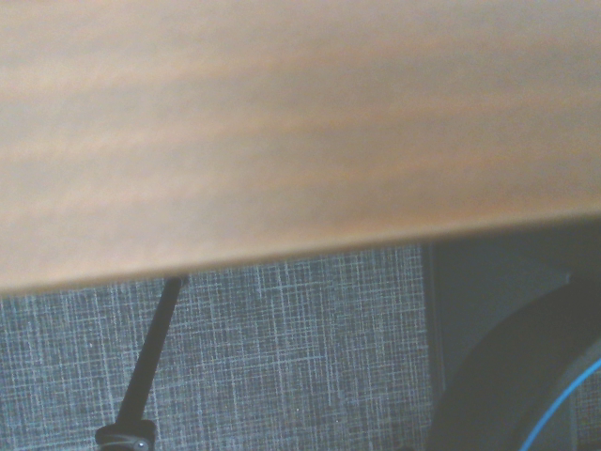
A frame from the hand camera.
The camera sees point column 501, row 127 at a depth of 5.8 centimeters.
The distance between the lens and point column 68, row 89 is 5.4 centimeters.
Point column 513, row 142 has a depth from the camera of 5.8 centimeters.
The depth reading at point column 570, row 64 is 5.8 centimeters.
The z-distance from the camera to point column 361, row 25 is 5.6 centimeters.
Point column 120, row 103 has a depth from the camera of 5.4 centimeters.
